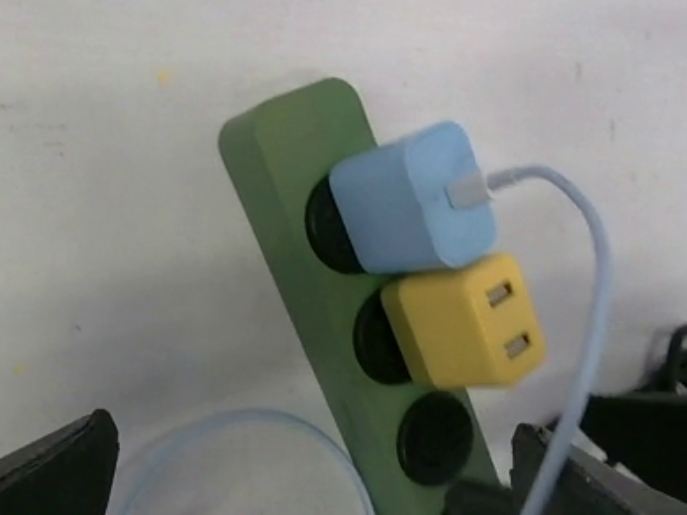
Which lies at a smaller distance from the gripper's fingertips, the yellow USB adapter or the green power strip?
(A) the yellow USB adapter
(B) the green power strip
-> A
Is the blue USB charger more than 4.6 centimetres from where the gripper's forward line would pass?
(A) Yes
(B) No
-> B
